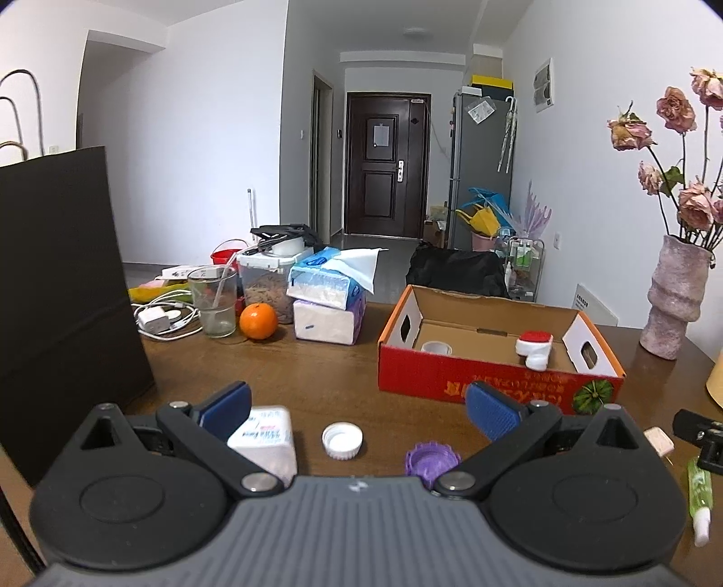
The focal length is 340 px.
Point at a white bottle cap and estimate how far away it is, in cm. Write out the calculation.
Location: (341, 440)
Edges: (321, 441), (363, 441)
Apparent size = 363 - 321 = 42 px
Physical size: about 4.3 cm
Depth = focal length * physical size / apparent size = 340 * 4.3 / 42 = 34.8 cm
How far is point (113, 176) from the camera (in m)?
2.827
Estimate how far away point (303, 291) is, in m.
0.524
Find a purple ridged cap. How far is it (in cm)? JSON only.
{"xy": [431, 458], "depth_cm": 30.3}
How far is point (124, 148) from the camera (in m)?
2.688
